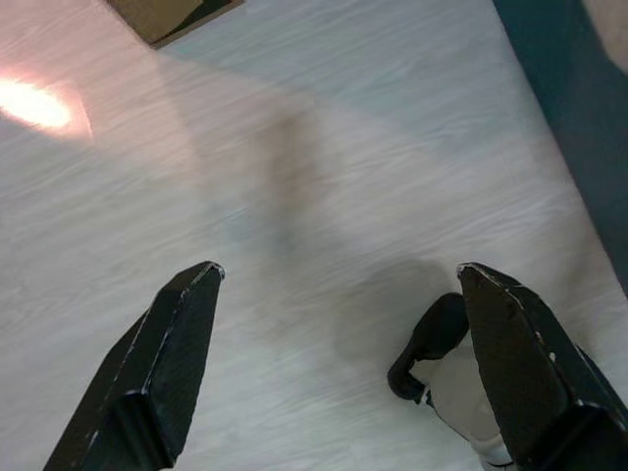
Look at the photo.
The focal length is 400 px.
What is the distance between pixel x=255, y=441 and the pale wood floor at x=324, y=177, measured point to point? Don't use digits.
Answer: forty-four centimetres
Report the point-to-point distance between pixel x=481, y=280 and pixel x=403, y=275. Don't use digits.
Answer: fifty-four centimetres
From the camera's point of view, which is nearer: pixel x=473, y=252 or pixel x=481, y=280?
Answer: pixel x=481, y=280
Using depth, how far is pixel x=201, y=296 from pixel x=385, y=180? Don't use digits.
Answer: fifty-nine centimetres
